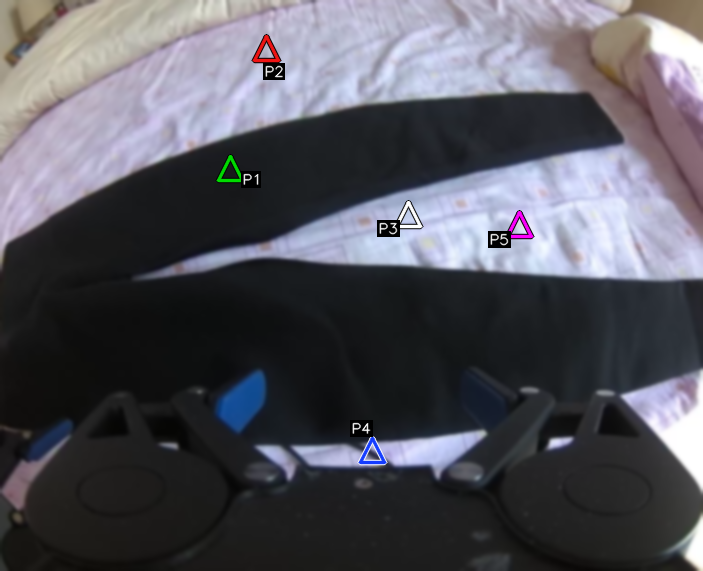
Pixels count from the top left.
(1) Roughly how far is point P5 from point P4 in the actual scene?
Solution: 22.8 cm
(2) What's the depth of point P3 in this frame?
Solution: 29.5 cm
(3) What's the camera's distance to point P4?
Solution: 23.5 cm
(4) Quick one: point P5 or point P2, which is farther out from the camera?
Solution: point P2
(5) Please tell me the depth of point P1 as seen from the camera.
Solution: 32.6 cm
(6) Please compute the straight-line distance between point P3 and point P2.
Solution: 38.5 cm
